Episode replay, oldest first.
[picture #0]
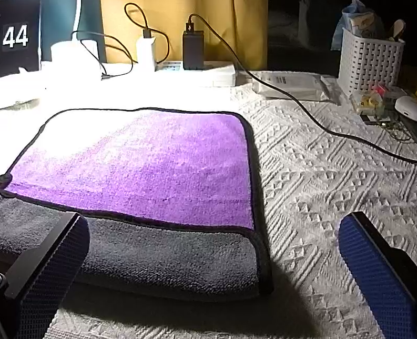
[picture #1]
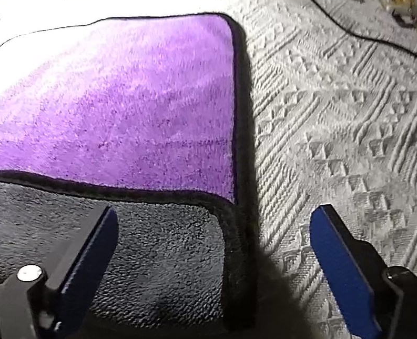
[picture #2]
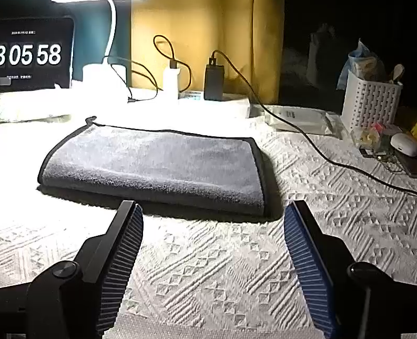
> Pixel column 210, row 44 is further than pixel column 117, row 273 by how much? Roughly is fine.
0.54 metres
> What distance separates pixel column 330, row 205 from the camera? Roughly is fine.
0.41 metres
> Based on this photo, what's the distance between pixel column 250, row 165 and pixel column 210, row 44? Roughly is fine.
0.30 metres
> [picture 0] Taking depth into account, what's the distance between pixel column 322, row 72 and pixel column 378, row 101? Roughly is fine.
0.19 metres
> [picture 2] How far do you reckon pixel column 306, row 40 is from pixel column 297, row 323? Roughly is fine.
0.57 metres
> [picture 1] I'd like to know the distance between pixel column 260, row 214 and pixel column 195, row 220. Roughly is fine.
0.04 metres
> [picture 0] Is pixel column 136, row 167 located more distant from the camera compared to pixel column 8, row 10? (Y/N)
N
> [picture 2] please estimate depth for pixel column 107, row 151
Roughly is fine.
0.47 metres
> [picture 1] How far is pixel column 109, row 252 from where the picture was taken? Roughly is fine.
0.11 metres
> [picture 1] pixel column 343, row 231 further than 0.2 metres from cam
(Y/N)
N
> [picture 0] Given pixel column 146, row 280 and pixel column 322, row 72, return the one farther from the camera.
Pixel column 322, row 72
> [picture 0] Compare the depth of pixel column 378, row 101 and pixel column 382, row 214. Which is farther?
Pixel column 378, row 101
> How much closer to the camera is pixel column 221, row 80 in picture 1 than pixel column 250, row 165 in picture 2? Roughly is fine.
0.22 metres
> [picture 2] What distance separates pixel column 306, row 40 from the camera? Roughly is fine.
0.63 metres
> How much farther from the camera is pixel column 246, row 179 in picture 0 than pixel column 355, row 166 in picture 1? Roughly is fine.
0.17 metres
